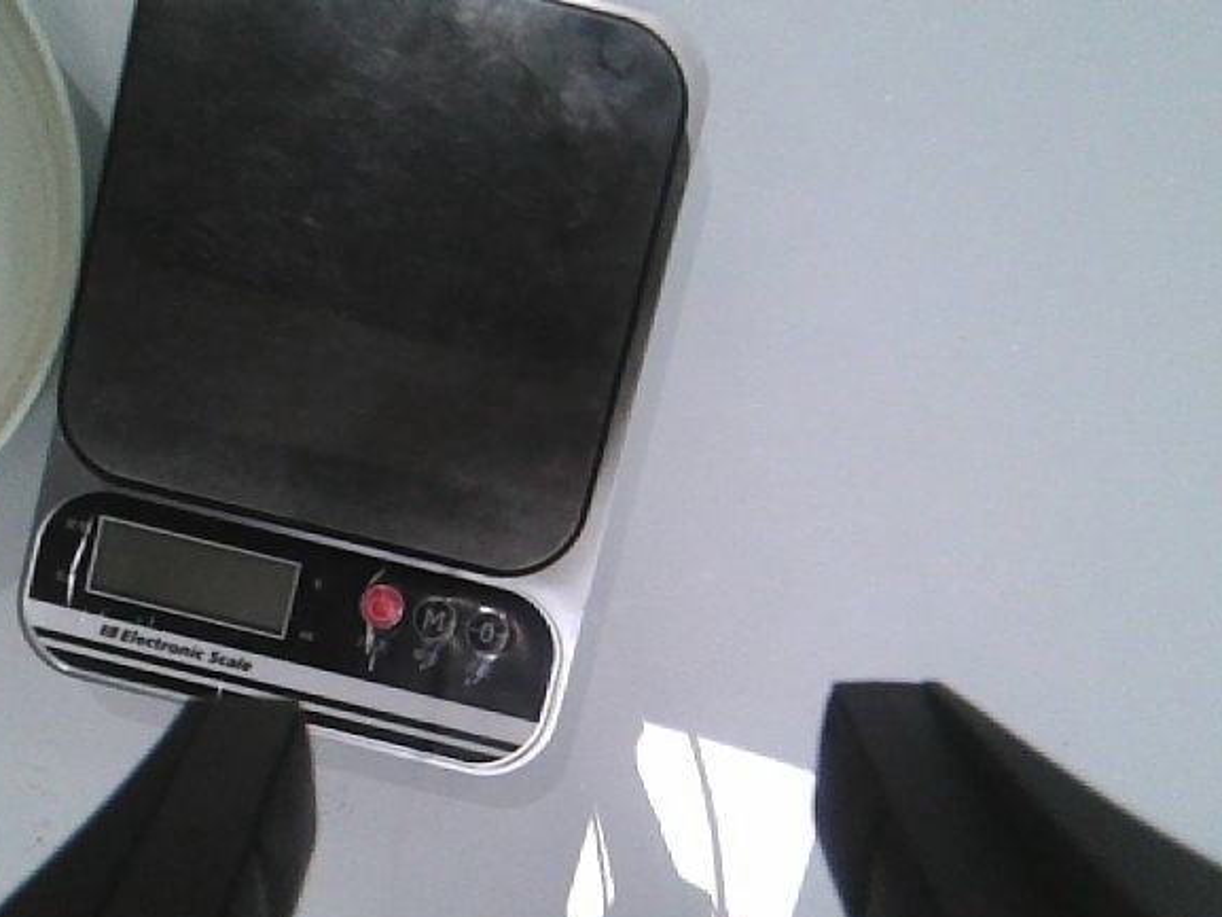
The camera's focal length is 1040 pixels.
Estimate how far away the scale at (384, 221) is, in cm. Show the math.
Actual size: about 14.0 cm
Opposite edges: (76, 294), (626, 407)
Size in pixels = sqrt((626 - 76)^2 + (407 - 294)^2) = 561 px
Depth = focal length * actual size / size in pixels = 1040 * 14.0 / 561 = 26.0 cm
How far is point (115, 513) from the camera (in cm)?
27.7
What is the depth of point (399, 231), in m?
0.26
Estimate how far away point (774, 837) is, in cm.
30.4
